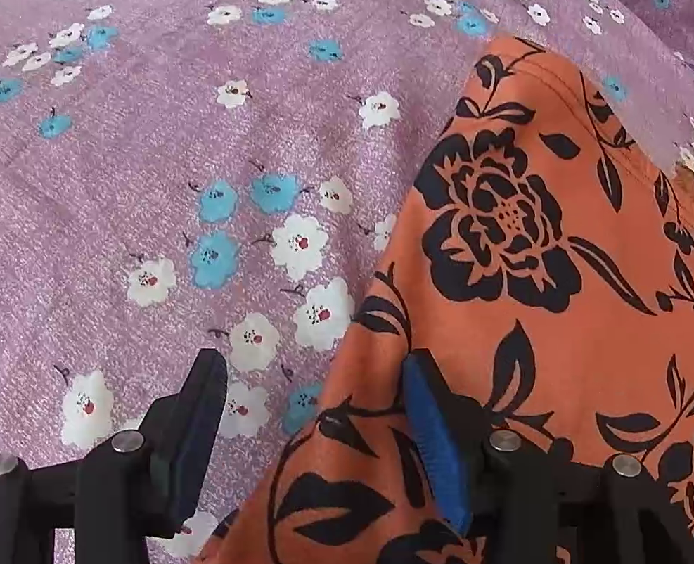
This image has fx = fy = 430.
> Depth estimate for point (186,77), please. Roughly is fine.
0.20 m
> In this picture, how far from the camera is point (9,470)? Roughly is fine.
0.06 m
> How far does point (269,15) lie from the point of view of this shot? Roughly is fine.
0.24 m
